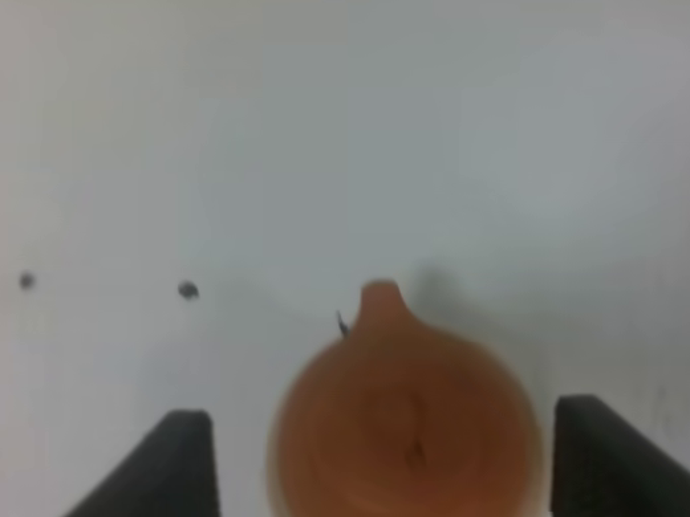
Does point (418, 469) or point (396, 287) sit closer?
point (418, 469)

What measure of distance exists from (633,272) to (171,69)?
0.821 ft

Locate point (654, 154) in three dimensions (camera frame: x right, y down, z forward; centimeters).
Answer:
(14.2, -4.8, 36.8)

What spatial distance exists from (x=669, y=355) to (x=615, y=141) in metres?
0.10

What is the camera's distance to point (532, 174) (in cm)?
37.0

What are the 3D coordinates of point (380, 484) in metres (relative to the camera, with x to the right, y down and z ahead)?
(0.011, 0.071, 0.253)

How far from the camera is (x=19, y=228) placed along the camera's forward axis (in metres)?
0.39

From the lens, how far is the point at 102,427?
0.34 meters

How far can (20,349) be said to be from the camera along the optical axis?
358 mm

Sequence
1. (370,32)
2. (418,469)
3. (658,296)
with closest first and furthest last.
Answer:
(418,469) < (658,296) < (370,32)

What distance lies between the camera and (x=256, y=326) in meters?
0.35

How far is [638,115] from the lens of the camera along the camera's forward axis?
1.239ft

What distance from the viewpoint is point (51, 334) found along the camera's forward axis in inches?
14.17

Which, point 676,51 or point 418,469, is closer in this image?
point 418,469

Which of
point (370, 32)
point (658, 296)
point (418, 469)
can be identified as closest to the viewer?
point (418, 469)

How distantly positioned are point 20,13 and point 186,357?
235 mm

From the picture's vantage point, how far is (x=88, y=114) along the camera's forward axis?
412 mm

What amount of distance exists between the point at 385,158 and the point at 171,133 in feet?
0.36

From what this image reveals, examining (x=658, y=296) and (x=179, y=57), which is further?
(x=179, y=57)

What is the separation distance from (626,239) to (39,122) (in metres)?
0.29

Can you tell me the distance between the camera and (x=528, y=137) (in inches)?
14.90

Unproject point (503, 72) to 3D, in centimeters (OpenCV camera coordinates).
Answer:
(7.9, -9.3, 39.7)

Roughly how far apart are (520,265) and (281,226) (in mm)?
110
